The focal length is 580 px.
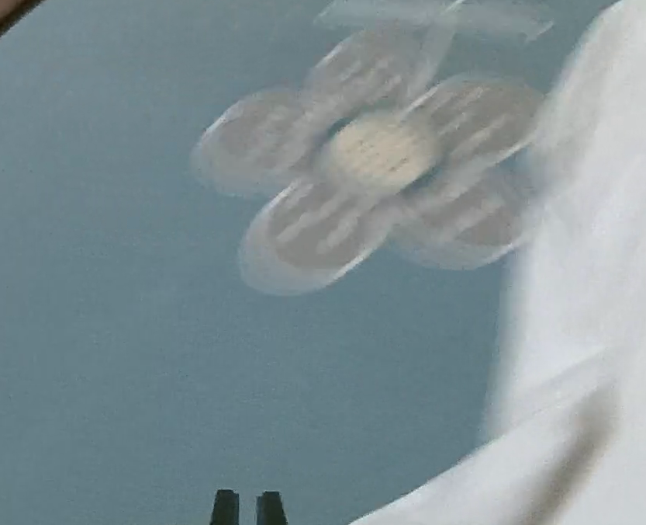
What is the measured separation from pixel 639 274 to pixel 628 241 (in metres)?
0.018

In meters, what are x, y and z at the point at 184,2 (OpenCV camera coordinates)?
(-0.097, -0.201, 0.401)

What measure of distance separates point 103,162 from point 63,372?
0.129m

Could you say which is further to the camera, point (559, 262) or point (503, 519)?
point (559, 262)

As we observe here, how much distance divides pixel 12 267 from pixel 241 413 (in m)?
0.149

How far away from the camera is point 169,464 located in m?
0.196

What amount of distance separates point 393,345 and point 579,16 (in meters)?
0.292

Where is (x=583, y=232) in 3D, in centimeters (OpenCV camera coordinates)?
(11.5, -1.7, 23.9)

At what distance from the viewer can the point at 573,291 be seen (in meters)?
0.219

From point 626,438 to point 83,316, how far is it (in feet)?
0.741

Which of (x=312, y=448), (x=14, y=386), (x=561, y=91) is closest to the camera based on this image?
(x=312, y=448)

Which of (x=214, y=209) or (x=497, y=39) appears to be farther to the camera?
(x=497, y=39)

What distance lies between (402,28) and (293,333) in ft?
0.737

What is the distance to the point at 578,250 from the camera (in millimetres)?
232

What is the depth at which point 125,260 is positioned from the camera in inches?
10.12

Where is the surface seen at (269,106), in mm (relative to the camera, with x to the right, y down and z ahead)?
(-28, -87, 313)

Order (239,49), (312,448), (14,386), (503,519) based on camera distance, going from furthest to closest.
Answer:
(239,49)
(14,386)
(312,448)
(503,519)

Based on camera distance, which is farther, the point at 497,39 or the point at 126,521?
the point at 497,39

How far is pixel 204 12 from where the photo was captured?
38.7 cm

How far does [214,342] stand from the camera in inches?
8.91

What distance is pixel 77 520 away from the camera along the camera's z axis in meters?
0.184

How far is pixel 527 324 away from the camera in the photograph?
8.55 inches

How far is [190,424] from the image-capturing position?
206mm
